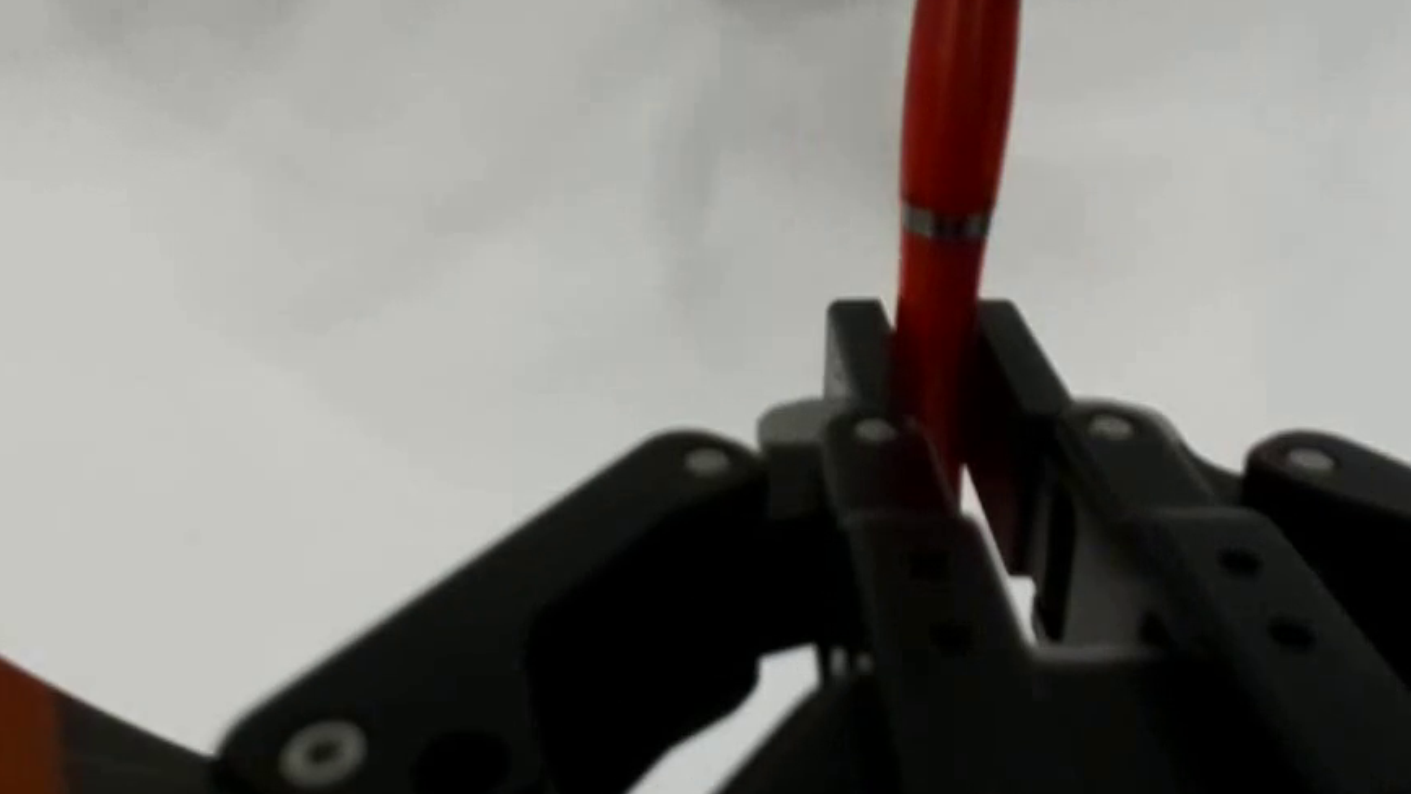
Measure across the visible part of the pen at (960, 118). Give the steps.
Real span ≈ 1.3 cm
Edge pixels: (903, 114), (1010, 123)
Span in pixels = √((1010 - 903)² + (123 - 114)²) = 107 px
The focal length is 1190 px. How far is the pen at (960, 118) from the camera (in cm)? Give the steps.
Distance = focal length · real span / span in pixels = 1190 · 1.3 / 107 = 14.5 cm
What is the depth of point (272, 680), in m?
0.385
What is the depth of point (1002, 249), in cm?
29.6
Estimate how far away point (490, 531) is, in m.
0.351
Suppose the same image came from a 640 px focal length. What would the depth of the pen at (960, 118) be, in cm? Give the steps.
Distance = focal length · real span / span in pixels = 640 · 1.3 / 107 = 7.8 cm
